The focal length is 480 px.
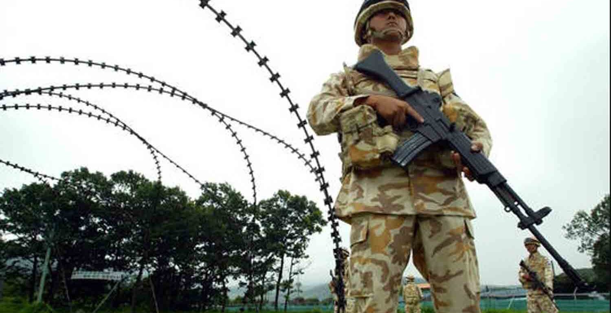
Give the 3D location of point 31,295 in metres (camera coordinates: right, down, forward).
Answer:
(-16.21, 8.25, 28.58)

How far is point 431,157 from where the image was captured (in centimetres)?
273

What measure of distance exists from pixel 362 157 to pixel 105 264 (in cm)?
3108

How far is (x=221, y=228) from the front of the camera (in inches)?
1160

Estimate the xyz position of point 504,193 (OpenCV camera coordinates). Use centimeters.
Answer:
(105, 20, 255)

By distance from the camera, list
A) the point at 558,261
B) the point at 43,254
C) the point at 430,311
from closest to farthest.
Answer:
the point at 558,261, the point at 430,311, the point at 43,254

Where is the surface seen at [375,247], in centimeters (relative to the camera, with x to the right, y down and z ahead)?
(36, 47, 251)

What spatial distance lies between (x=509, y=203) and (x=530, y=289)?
30.6ft

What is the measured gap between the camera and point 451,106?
286 cm

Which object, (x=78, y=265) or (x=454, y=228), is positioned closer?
(x=454, y=228)

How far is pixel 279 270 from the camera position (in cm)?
3497

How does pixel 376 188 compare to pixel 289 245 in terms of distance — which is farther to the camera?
pixel 289 245

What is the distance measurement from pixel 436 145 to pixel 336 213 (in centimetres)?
68

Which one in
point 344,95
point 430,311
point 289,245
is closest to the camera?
point 344,95

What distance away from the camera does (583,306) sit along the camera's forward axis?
22.7 m

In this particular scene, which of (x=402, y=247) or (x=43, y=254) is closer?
(x=402, y=247)

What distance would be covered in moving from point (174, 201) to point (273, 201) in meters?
7.36

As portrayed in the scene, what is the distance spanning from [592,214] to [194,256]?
32323 mm

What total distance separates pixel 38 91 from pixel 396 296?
449 cm

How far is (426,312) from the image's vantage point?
17469 mm

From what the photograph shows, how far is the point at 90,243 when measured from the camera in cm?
2902

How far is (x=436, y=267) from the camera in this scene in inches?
100

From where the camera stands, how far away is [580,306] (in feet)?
76.9
